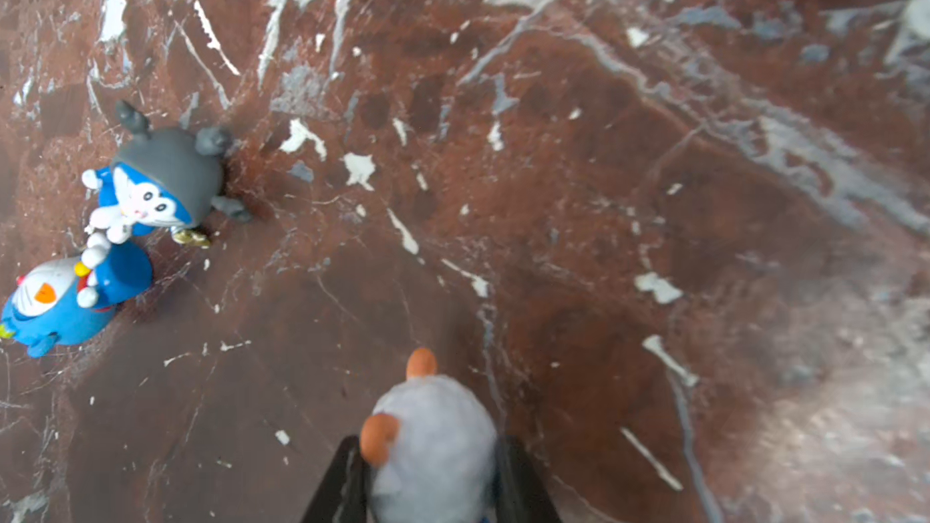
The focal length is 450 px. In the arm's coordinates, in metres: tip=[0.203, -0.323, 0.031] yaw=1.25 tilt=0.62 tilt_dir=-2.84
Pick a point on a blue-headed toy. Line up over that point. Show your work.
Blue-headed toy: pixel (72, 296)
Spot straight below the gripper: (429, 469)
Gap right in the image: about -0.133 m
Gap up in the image: about 0.025 m
Image right, in the arm's axes = (cos(yaw), sin(yaw)) = (cos(1.25), sin(1.25)) = (0.315, 0.949)
Image up, in the arm's axes = (-sin(yaw), cos(yaw)) = (-0.949, 0.315)
Move = gap right * image right + gap up * image up = -0.133 * (0.315, 0.949) + 0.025 * (-0.949, 0.315) = (-0.066, -0.118) m
Target = tip + move = (0.203, -0.323) + (-0.066, -0.118) = (0.137, -0.441) m
Length of the move = sqrt((-0.066)^2 + (-0.118)^2) = 0.135 m
Lined up before the move (within 0.02 m)? 0.135 >= 0.02, so no
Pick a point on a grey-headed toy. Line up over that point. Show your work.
Grey-headed toy: pixel (169, 178)
Spot straight below the gripper: (429, 469)
Gap right in the image: about -0.080 m
Gap up in the image: about 0.060 m
Image right, in the arm's axes = (cos(yaw), sin(yaw)) = (cos(1.25), sin(1.25)) = (0.315, 0.949)
Image up, in the arm's axes = (-sin(yaw), cos(yaw)) = (-0.949, 0.315)
Move = gap right * image right + gap up * image up = -0.080 * (0.315, 0.949) + 0.060 * (-0.949, 0.315) = (-0.082, -0.057) m
Target = tip + move = (0.203, -0.323) + (-0.082, -0.057) = (0.121, -0.380) m
Length of the move = sqrt((-0.082)^2 + (-0.057)^2) = 0.100 m
Lined up before the move (within 0.02 m)? 0.100 >= 0.02, so no
